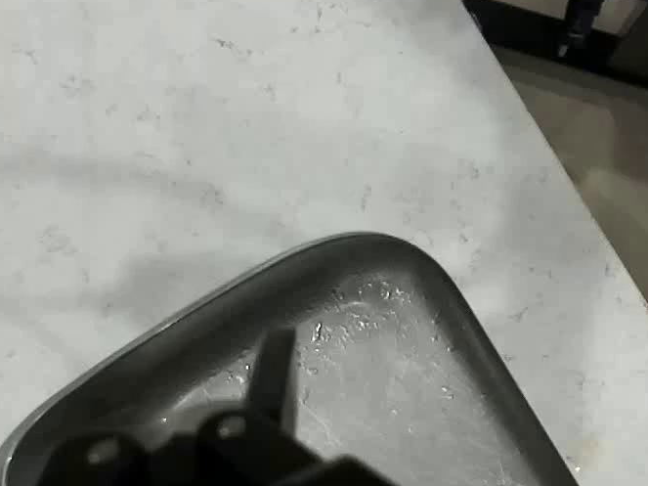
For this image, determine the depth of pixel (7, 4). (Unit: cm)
54 cm
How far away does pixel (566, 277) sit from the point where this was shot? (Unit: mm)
458 mm
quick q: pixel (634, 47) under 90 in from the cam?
Yes
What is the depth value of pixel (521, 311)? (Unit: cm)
46 cm
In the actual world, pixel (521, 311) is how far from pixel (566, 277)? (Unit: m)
0.04 m
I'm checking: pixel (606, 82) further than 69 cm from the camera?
Yes
